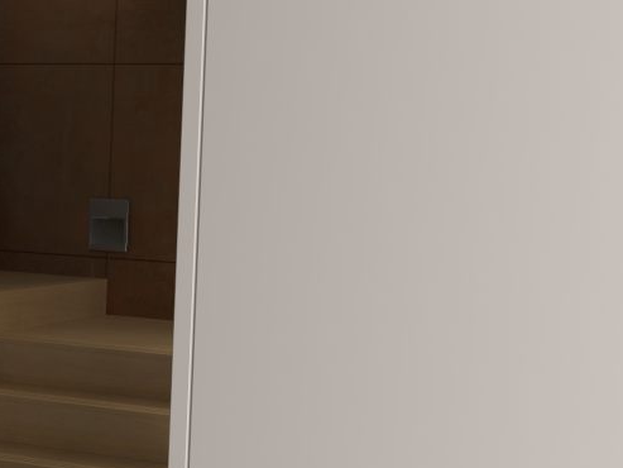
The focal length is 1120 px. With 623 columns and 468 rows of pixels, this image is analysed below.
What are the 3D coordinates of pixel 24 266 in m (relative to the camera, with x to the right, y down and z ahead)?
(-1.49, 0.17, 5.79)

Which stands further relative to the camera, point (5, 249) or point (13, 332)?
point (5, 249)

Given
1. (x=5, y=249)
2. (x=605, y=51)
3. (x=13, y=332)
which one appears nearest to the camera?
(x=605, y=51)

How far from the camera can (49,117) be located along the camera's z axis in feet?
18.8

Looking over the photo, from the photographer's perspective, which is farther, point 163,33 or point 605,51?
point 163,33

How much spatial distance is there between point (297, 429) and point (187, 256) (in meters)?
0.19

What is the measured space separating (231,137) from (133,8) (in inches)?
185

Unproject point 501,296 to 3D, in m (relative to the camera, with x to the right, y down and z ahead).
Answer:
(0.16, 0.05, 0.94)

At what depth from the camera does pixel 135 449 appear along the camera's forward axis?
13.7 feet

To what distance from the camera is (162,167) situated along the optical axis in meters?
5.50

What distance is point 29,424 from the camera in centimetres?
433

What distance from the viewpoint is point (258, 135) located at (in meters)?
1.01

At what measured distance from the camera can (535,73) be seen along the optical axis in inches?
36.4

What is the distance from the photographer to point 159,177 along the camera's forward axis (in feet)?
18.1

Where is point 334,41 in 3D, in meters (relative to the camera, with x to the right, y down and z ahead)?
(0.02, -0.17, 0.98)

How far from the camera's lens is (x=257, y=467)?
1.02m

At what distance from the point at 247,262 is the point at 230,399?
0.41 feet

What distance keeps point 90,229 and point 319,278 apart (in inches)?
188

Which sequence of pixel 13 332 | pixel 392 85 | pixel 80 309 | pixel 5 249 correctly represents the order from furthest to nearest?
1. pixel 5 249
2. pixel 80 309
3. pixel 13 332
4. pixel 392 85

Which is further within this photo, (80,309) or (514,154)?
(80,309)

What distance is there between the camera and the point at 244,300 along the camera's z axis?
102 cm

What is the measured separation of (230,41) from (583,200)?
0.35 metres

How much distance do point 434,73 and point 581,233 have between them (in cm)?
18
